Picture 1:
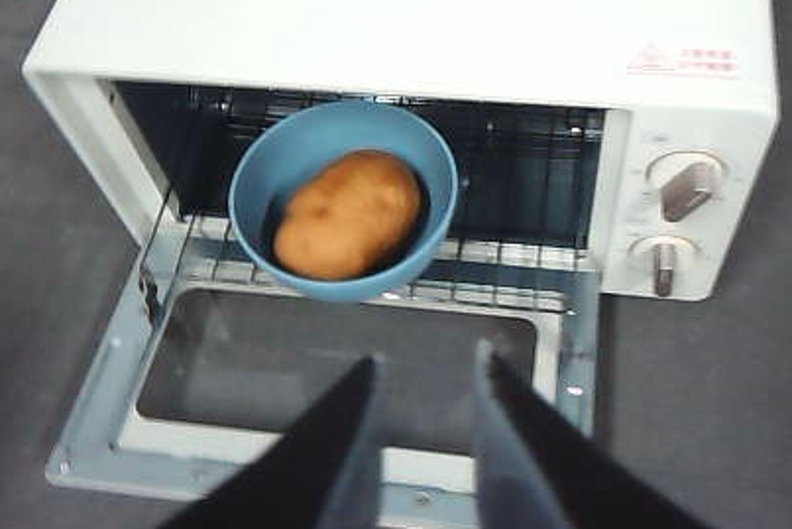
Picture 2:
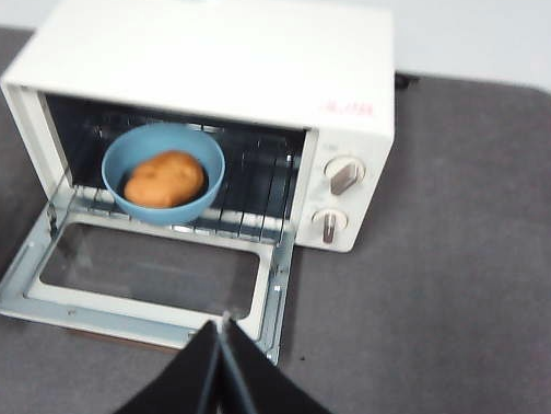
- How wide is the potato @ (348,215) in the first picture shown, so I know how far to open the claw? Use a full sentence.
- The width of the potato @ (348,215) in the first picture shown is 2.3 inches.
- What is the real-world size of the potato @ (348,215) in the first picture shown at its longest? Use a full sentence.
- In the real world, the longest dimension of the potato @ (348,215) in the first picture shown is about 3.4 inches.
